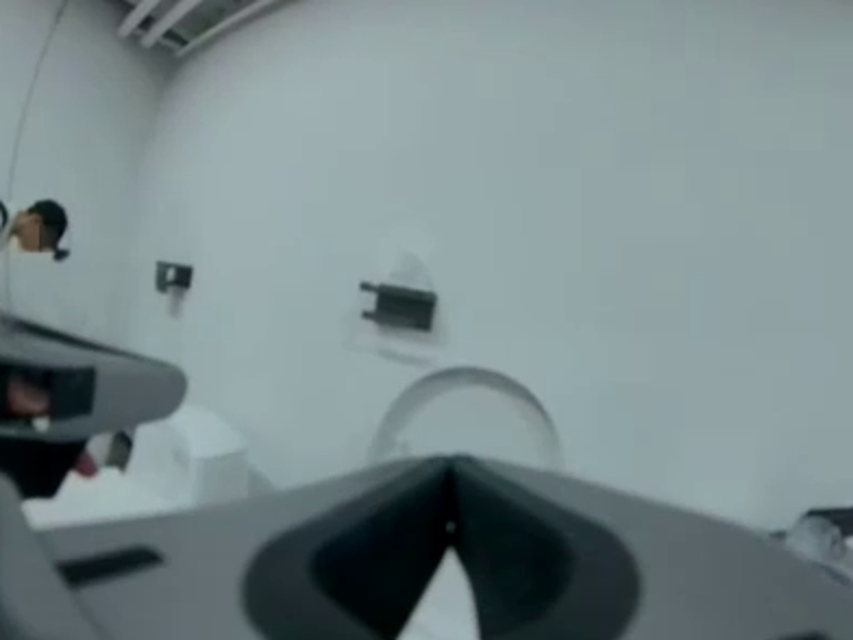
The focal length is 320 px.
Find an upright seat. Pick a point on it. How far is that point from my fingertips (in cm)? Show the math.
Where the fingertips would meet: pixel (429, 450), depth ≈ 10.7 cm
Upright seat: pixel (473, 410), depth ≈ 56.9 cm
Ahead = object depth - fingertip depth = 56.9 - 10.7 = 46.2 cm
Right of the fingertips ≈ 4.9 cm
Down from the fingertips ≈ 15.1 cm
Distance = sqrt(ahead^2 + right^2 + down^2) = sqrt(46.2^2 + 4.9^2 + 15.1^2) = 48.9 cm
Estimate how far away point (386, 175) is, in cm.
90.3
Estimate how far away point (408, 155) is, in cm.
88.4
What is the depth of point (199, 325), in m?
1.147
